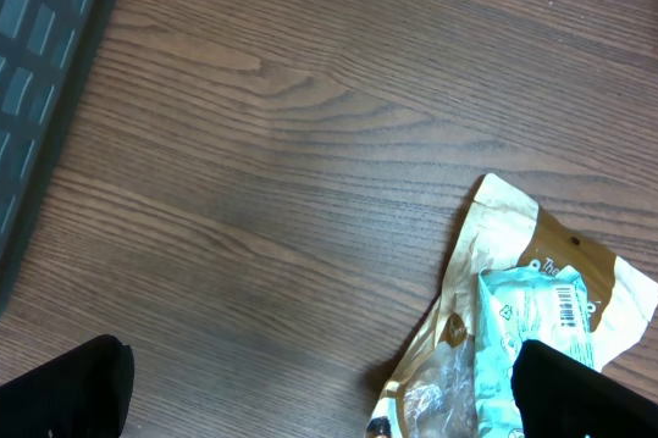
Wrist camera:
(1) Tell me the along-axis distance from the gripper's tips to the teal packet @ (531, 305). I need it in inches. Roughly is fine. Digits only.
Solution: 5
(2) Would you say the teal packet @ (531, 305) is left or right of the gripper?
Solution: right
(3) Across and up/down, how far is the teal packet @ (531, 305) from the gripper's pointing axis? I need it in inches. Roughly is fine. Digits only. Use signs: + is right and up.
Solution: (5, -3)
